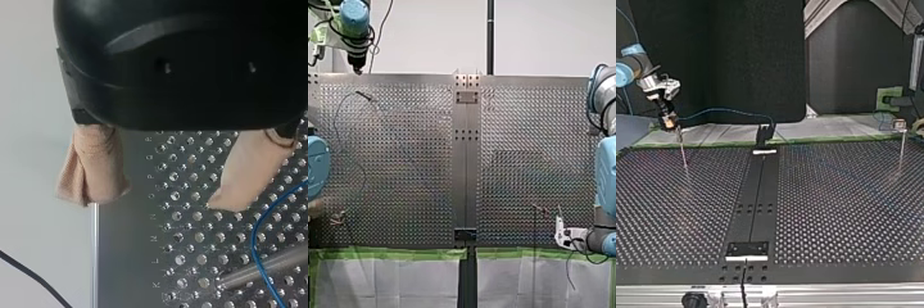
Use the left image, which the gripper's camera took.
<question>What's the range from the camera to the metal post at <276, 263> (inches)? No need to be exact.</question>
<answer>9in.</answer>
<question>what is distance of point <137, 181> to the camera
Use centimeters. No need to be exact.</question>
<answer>37cm.</answer>
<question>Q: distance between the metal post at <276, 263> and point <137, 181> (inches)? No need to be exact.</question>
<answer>6in.</answer>
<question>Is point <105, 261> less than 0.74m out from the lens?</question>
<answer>Yes.</answer>
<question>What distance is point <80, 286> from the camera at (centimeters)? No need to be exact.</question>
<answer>32cm.</answer>
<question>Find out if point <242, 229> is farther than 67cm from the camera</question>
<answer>No.</answer>
